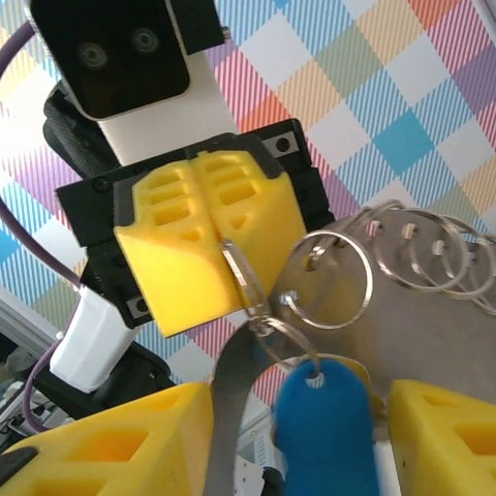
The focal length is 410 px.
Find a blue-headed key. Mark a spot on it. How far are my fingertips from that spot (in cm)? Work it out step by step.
Where the fingertips would meet: pixel (298, 402), depth ≈ 9.3 cm
Blue-headed key: pixel (322, 434), depth ≈ 8.9 cm
Ahead = object depth − fingertip depth = 8.9 − 9.3 = -0.4 cm
Right of the fingertips ≈ 0.5 cm
Down from the fingertips ≈ 0.6 cm
Distance = √(ahead² + right² + down²) = √((-0.4)² + 0.5² + 0.6²) = 0.9 cm
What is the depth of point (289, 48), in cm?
66.5
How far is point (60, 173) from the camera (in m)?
0.694
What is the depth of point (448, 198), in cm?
78.9
